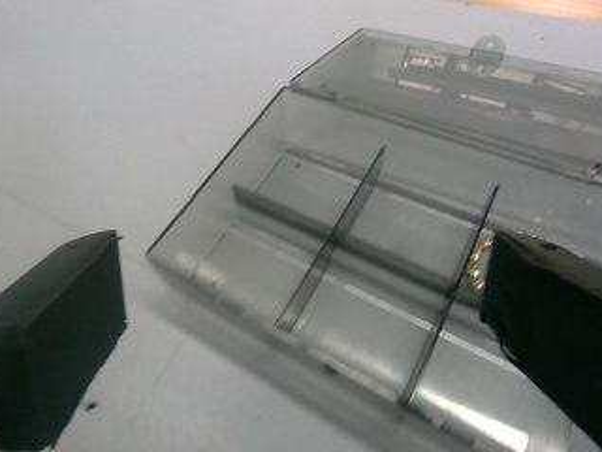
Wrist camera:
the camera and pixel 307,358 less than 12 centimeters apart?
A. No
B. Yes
A
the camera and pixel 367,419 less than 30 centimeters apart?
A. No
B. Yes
B
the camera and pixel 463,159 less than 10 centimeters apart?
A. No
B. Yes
A
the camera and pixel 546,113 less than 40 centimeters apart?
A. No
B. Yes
B
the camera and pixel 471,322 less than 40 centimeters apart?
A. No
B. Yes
B
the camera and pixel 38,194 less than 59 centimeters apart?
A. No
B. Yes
B
